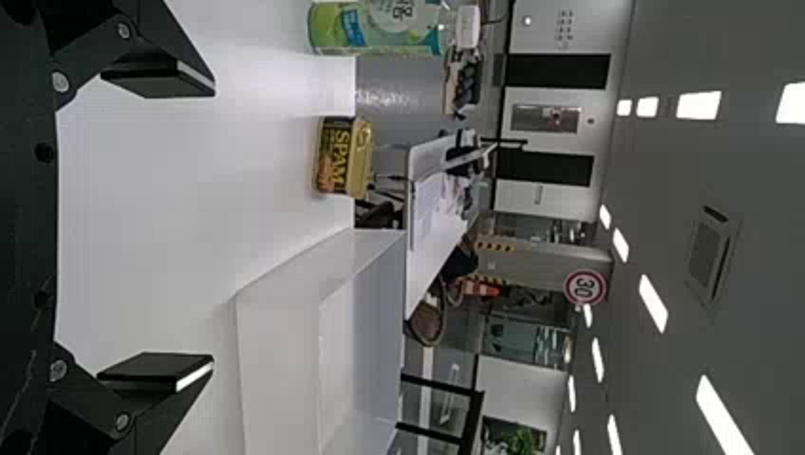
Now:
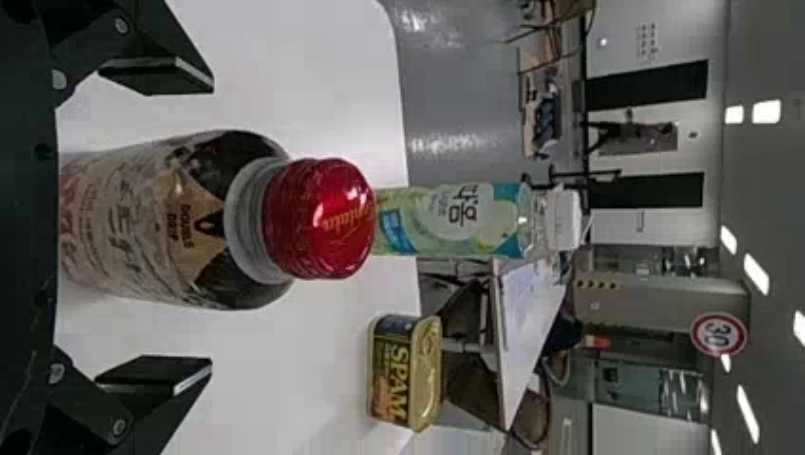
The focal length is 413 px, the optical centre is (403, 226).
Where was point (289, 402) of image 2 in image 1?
[266, 131]
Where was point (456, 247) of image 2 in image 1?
[394, 37]
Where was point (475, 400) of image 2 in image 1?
hidden
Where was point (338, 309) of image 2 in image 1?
[301, 88]
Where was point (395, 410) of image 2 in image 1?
[335, 178]
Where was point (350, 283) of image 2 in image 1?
[310, 73]
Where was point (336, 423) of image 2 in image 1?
[292, 174]
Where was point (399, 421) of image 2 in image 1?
[338, 187]
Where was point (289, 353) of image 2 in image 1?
[269, 94]
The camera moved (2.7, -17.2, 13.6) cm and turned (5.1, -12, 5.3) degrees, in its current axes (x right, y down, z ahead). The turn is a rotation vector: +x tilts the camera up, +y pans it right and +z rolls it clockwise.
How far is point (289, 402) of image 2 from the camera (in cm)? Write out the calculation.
Match in image 1: (266, 131)
Lens distortion: small
With the camera's turn undone = (266, 131) rotated by (-5.1, 12, -5.3) degrees = (352, 181)
Shift in y = 181 - 402 = -221 px
Pixels from centre = 181 - 226 = -45 px
Depth = (focal length * move down - pixels from centre * move ahead) / shift = (413 * (-17.2) - (-45) * 13.6) / (-221) = (-7103.6 - (-612)) / (-221) = -6491.6 / (-221) = 29.4 cm
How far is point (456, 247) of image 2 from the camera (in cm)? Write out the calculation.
Match in image 1: (394, 37)
Lens distortion: small
With the camera's turn undone = (394, 37) rotated by (-5.1, 12, -5.3) degrees = (465, 75)
Shift in y = 75 - 247 = -172 px
Pixels from centre = 75 - 226 = -151 px
Depth = (focal length * move down - pixels from centre * move ahead) / shift = (413 * (-17.2) - (-151) * 13.6) / (-172) = (-7103.6 - (-2053.6)) / (-172) = -5050 / (-172) = 29.4 cm
